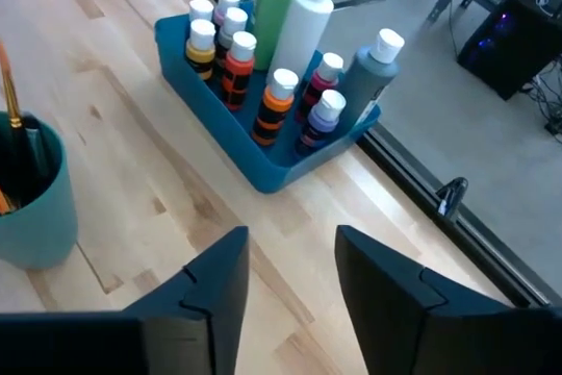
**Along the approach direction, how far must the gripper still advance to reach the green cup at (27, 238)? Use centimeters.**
10.4 cm

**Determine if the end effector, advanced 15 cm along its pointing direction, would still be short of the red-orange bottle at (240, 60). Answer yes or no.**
Yes

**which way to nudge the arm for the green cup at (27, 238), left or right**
Left

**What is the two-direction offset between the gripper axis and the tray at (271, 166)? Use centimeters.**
Left: 0.8 cm, then down: 4.6 cm

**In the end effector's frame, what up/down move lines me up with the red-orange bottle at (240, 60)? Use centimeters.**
Up: 5.2 cm

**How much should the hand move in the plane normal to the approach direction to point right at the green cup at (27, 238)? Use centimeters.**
Left: 17.3 cm, then down: 5.8 cm

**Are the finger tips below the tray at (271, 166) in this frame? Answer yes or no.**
Yes

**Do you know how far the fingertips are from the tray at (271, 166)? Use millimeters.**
234 mm

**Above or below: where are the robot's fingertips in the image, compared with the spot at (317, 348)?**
Above

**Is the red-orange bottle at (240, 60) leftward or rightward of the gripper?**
Left

